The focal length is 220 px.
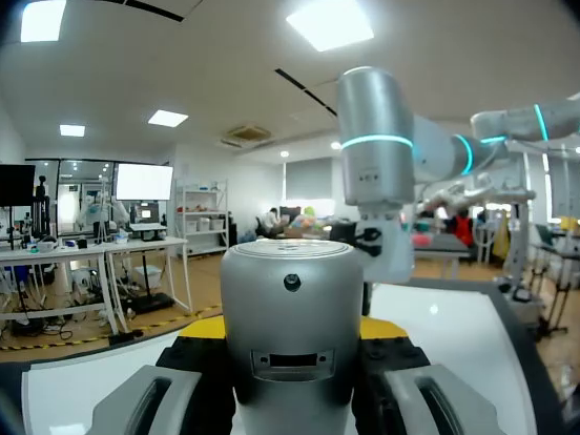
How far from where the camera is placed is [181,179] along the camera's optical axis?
4.475m

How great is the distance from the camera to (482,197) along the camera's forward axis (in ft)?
3.495

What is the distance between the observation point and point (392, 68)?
194.4 centimetres

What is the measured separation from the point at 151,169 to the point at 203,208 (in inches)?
119.13

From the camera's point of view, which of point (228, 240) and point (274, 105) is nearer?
point (274, 105)

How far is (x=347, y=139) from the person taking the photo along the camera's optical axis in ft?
0.844

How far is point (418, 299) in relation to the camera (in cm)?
49.3

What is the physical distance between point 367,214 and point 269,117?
12.381ft

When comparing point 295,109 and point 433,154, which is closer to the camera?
point 433,154

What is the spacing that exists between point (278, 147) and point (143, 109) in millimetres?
3111

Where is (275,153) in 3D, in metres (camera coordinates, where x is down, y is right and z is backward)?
(-1.589, -0.359, -5.408)

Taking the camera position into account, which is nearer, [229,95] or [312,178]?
[229,95]

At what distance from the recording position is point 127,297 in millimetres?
1916

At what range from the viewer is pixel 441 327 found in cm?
33.6

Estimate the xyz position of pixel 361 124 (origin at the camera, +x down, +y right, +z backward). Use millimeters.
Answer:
(-111, 84, -238)

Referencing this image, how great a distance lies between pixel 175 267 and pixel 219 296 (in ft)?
5.422

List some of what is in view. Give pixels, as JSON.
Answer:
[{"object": "probe", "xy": [292, 309]}]

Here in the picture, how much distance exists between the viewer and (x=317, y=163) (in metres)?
5.545
